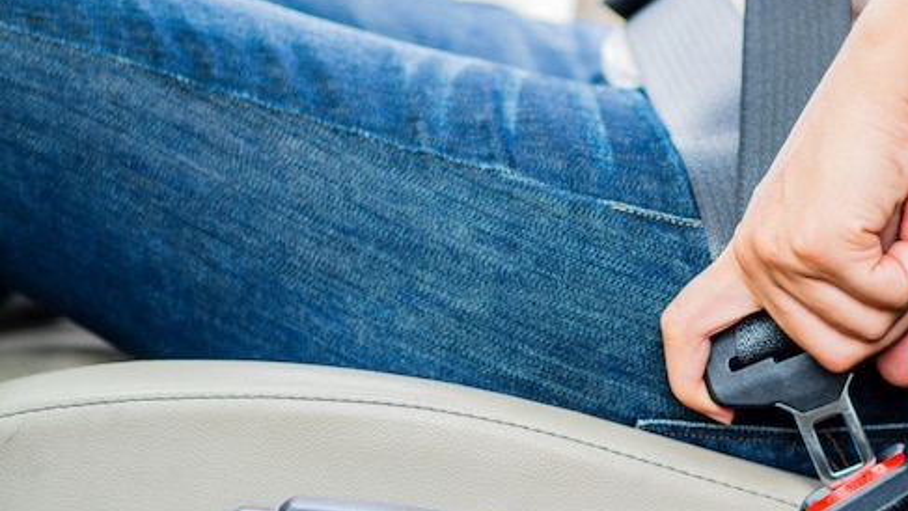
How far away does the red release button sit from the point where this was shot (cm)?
About 69 centimeters

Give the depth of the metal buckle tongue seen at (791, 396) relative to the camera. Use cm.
About 70 centimeters

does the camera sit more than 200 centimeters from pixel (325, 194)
No

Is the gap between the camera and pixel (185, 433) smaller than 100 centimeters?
Yes

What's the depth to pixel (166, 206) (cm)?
About 75 centimeters

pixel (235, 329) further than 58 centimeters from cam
Yes

